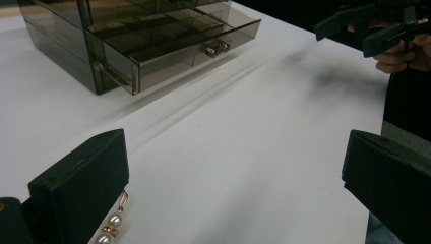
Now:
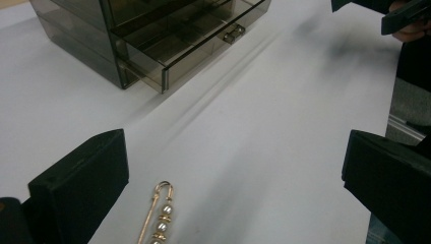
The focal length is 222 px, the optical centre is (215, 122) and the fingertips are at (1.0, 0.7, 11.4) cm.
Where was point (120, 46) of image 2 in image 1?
[97, 46]
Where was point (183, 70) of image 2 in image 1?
[161, 78]
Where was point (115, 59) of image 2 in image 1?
[90, 59]
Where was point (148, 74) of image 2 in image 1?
[123, 77]
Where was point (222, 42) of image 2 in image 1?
[204, 55]
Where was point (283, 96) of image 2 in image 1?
[266, 114]
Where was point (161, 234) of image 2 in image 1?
out of view
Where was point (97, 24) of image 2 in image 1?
[74, 22]
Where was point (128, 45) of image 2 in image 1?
[105, 44]
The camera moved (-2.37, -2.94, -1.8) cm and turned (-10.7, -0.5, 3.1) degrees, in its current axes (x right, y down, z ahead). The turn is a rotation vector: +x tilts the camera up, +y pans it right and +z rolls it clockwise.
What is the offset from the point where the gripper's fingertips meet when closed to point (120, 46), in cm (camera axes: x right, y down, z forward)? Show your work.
Match in image 1: (97, 46)
Lens distortion: small
Without the rotation = (97, 46) rotated by (10.7, 0.5, -3.1) degrees = (84, 4)
Disparity in y = 4 − 46 = -42 px
Pixels from centre = 4 − 122 = -118 px
Depth = (focal length × move down − pixels from centre × move ahead) ÷ disparity = (222 × (-2.94) − (-118) × (-1.8)) ÷ (-42) = (-652.68 − 212.4) ÷ (-42) = -865.08 ÷ (-42) = 20.6 cm
Right of the camera = (x − centre x) × depth ÷ focal length = (120 − 215) × 20.6 ÷ 222 = -8.8 cm
Down from the camera = (y − centre y) × depth ÷ focal length = (46 − 122) × 20.6 ÷ 222 = -7.1 cm
From the fingertips = (right, down, depth) − fingertips = (-8.8, -7.1, 20.6) − (1.0, 0.7, 11.4) = (-9.8, -7.8, 9.2) cm
Between the fingers? no
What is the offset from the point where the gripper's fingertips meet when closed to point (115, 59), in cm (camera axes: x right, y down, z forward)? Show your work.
Match in image 1: (90, 59)
Lens distortion: small
Without the rotation = (90, 59) rotated by (10.7, 0.5, -3.1) degrees = (79, 19)
Disparity in y = 19 − 59 = -40 px
Pixels from centre = 19 − 122 = -103 px
Depth = (focal length × move down − pixels from centre × move ahead) ÷ disparity = (222 × (-2.94) − (-103) × (-1.8)) ÷ (-40) = (-652.68 − 185.4) ÷ (-40) = -838.08 ÷ (-40) = 21.0 cm
Right of the camera = (x − centre x) × depth ÷ focal length = (115 − 215) × 21.0 ÷ 222 = -9.5 cm
Down from the camera = (y − centre y) × depth ÷ focal length = (59 − 122) × 21.0 ÷ 222 = -6.0 cm
From the fingertips = (right, down, depth) − fingertips = (-9.5, -6.0, 21.0) − (1.0, 0.7, 11.4) = (-10.5, -6.7, 9.6) cm
Between the fingers? no
